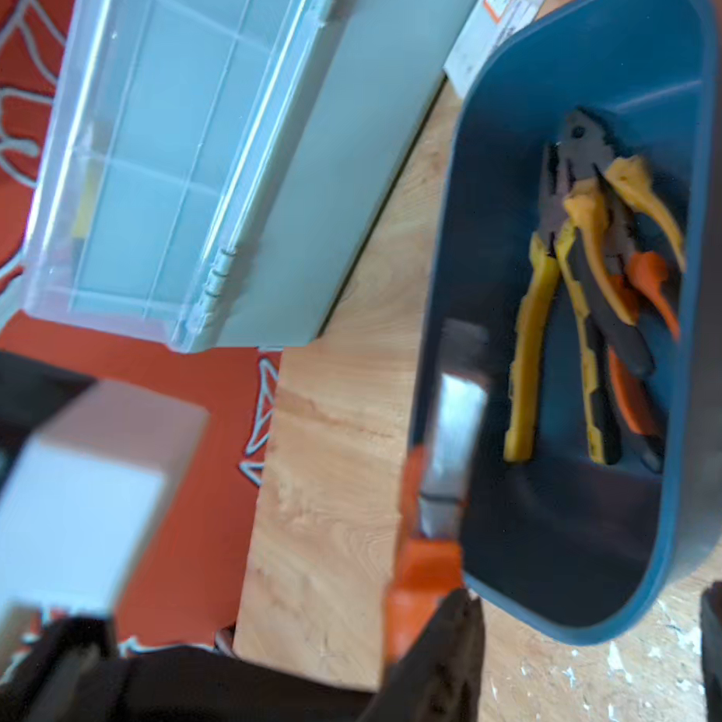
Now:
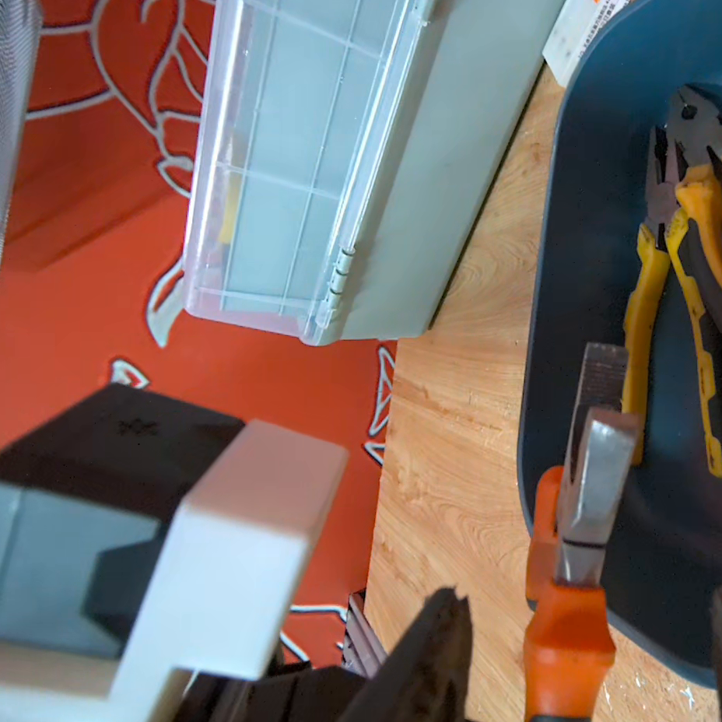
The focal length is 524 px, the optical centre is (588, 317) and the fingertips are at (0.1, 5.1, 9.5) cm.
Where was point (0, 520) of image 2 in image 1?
out of view
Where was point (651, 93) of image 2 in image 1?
[545, 113]
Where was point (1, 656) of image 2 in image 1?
out of view
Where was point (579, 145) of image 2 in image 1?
[476, 157]
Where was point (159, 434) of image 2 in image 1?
[2, 382]
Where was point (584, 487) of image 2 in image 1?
[439, 441]
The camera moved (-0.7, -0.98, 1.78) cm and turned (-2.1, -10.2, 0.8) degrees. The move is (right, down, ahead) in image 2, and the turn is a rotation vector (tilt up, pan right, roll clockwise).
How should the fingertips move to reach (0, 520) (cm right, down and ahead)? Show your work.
Match in image 1: out of view, so can't triangulate
Depth ≈ 8.6 cm
Right of the camera ≈ -9.7 cm
Down from the camera ≈ 3.1 cm
From the fingertips = (right, down, depth) - fingertips = (-9.7, 3.1, 8.6) - (0.1, 5.1, 9.5) = (-9.8, -2.0, -0.9) cm
Between the fingers? no
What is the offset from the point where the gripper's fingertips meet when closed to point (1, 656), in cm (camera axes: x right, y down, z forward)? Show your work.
Match in image 1: out of view, so can't triangulate
Depth ≈ 9.0 cm
Right of the camera ≈ -10.1 cm
Down from the camera ≈ 5.5 cm
From the fingertips = (right, down, depth) - fingertips = (-10.1, 5.5, 9.0) - (0.1, 5.1, 9.5) = (-10.2, 0.4, -0.5) cm
Between the fingers? no
